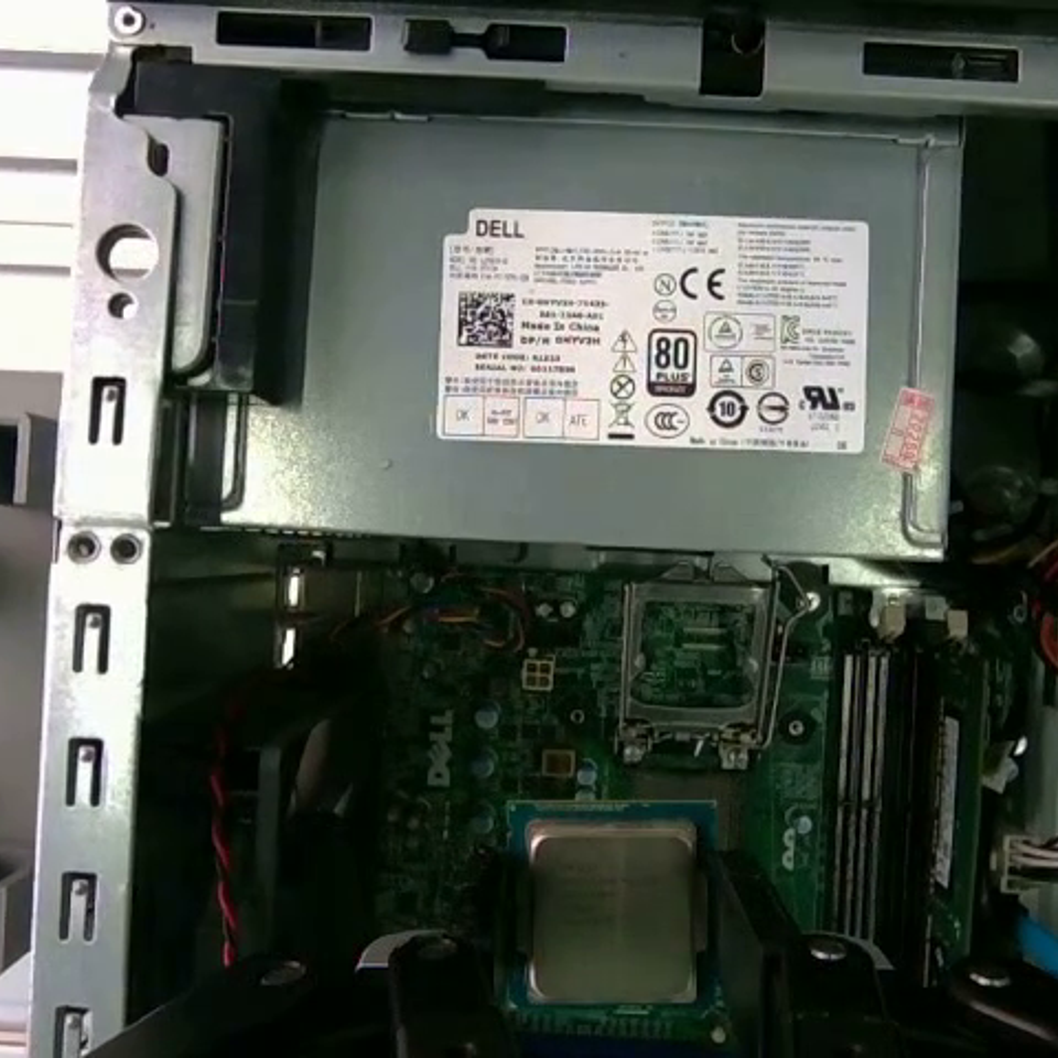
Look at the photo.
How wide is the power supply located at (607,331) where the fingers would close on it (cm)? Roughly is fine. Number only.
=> 8
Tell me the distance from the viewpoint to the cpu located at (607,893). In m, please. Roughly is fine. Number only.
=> 0.15
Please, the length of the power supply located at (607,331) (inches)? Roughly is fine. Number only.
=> 5
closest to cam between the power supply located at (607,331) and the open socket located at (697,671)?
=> power supply
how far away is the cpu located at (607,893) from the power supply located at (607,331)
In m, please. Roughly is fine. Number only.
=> 0.10
